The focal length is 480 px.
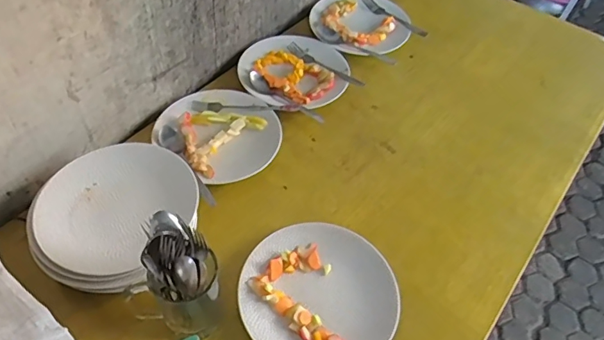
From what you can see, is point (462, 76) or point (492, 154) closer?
point (492, 154)

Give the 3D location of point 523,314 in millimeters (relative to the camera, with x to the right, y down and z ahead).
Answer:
(681, 445, 1498)

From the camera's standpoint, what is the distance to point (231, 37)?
88.1 centimetres

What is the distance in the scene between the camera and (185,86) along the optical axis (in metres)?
0.853

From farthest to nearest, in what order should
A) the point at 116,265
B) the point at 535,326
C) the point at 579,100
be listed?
the point at 535,326
the point at 579,100
the point at 116,265

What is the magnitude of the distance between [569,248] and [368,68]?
1.209m

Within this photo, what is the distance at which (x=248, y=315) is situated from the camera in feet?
1.931

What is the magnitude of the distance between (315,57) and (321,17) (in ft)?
0.390

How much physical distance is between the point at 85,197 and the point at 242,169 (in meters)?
0.229

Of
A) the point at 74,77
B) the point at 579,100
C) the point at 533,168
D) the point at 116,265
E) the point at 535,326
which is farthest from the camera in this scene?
the point at 535,326

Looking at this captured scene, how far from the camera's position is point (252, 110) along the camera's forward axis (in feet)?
2.684

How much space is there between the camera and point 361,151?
31.67 inches

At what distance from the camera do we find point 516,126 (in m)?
0.862

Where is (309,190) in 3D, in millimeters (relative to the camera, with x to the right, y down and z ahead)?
(11, 32, 748)

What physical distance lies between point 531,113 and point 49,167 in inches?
32.16

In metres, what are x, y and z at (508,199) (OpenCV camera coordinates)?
(0.324, 0.047, 0.767)

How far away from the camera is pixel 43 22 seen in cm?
56.0

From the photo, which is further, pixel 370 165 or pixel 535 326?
pixel 535 326

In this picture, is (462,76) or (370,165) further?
(462,76)

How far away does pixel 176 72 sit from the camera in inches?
31.96

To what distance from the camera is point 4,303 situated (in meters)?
0.487

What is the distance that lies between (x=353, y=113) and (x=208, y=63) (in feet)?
0.915

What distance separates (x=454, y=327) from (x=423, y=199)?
0.201 metres
